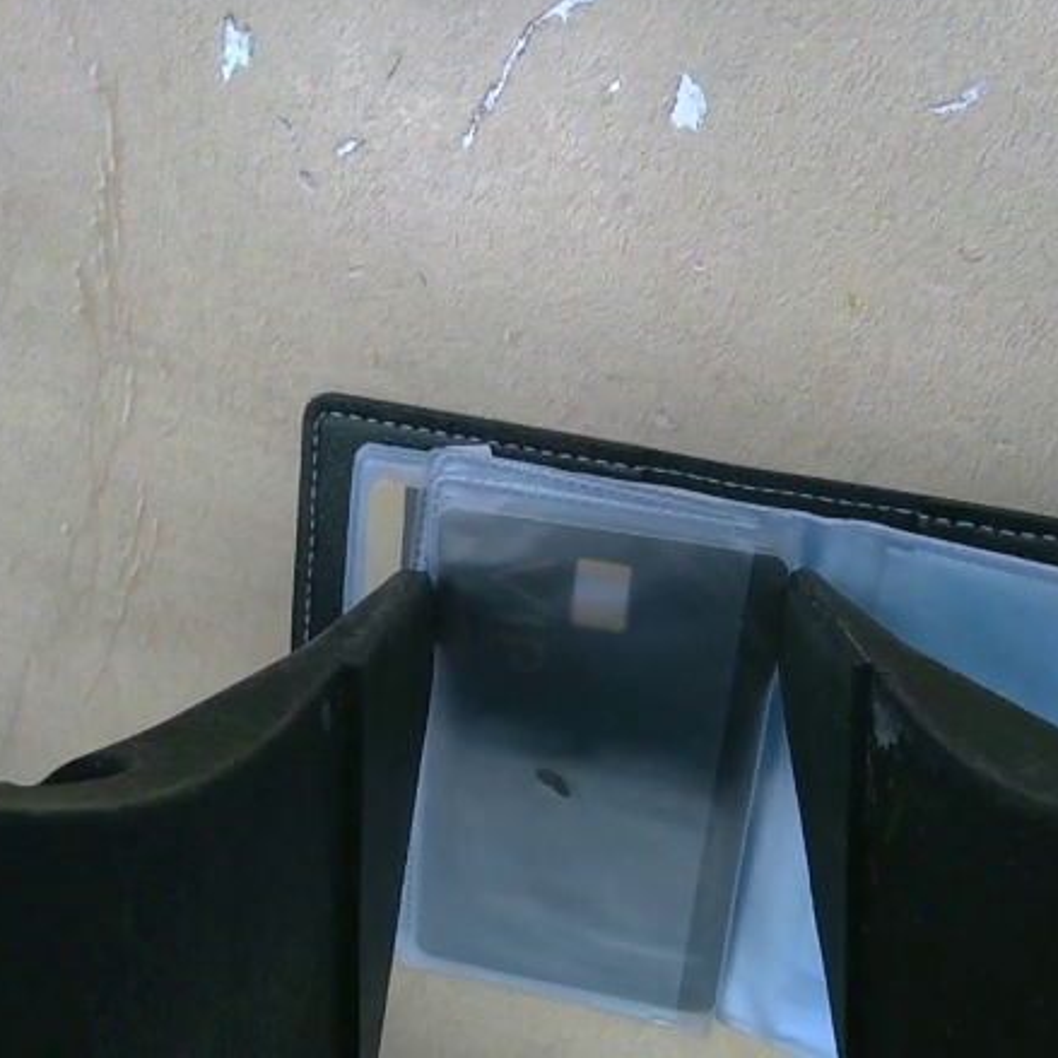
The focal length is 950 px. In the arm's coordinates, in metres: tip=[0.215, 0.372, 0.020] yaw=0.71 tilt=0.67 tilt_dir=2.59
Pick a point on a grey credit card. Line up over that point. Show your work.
Grey credit card: pixel (603, 673)
Spot straight below the gripper: (609, 593)
Error right in the picture ≈ 0.000 m
Error up in the picture ≈ -0.013 m
Picture right, in the arm's axes = (cos(yaw), sin(yaw)) = (cos(0.71), sin(0.71)) = (0.758, 0.652)
Picture up, in the arm's axes = (-sin(yaw), cos(yaw)) = (-0.652, 0.758)
Move = error right · picture right + error up · picture up = 0.000 · (0.758, 0.652) + (-0.013) · (-0.652, 0.758) = (0.008, -0.010) m
New position = tip + move = (0.215, 0.372) + (0.008, -0.010) = (0.223, 0.362) m
Length of the move = √(0.008² + (-0.010)²) = 0.013 m
Lined up before moving (within 0.02 m)? 0.013 < 0.02, so yes
